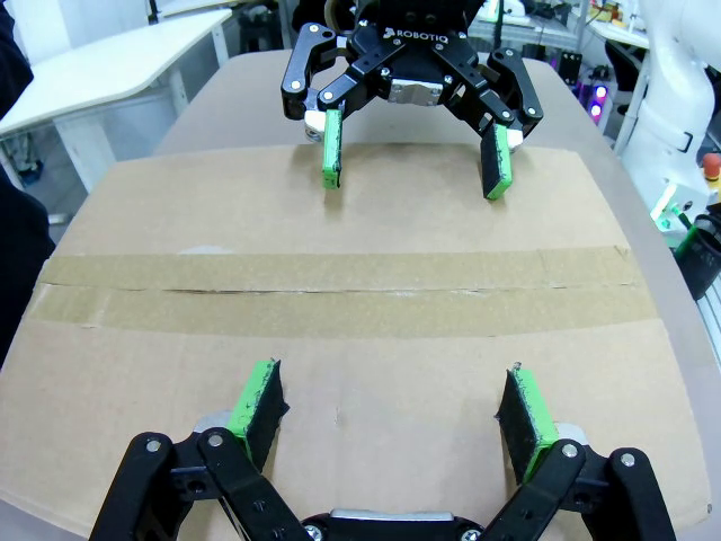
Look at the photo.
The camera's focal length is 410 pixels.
Pixel (352,460) is it farther from camera than pixel (49,58)?
Answer:
No
Using depth, how far is pixel (619,212) from pixel (463,401)?
Answer:
Around 34.1 centimetres
I want the one farther from the camera, pixel (463,401) or pixel (705,347).
Answer:
Pixel (705,347)
